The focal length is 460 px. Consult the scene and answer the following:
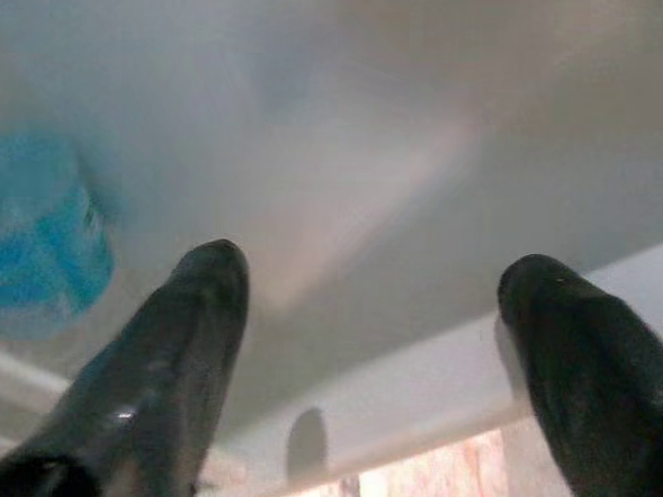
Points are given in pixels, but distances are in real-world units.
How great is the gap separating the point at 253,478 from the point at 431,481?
2.371ft

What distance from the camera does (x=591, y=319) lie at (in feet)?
0.23

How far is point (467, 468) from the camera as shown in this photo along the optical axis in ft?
2.80

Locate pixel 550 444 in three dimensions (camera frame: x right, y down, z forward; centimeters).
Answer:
(3.6, 3.3, 7.5)

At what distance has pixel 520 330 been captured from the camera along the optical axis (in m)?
0.09

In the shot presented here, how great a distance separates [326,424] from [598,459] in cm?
12.8

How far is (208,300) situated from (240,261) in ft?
0.07

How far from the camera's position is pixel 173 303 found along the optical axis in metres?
0.07

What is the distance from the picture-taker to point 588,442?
2.61 inches

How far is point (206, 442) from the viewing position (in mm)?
73

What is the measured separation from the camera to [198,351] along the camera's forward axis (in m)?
0.07

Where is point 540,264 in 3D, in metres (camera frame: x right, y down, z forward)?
(0.043, 0.003, 0.092)

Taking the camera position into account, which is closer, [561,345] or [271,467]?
[561,345]

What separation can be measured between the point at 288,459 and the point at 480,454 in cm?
82.3

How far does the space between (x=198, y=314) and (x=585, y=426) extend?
61mm

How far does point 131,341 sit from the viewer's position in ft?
0.20

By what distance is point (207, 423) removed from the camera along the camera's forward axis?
0.231ft

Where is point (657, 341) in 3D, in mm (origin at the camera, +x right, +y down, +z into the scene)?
(47, 13, 64)

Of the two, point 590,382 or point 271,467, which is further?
point 271,467
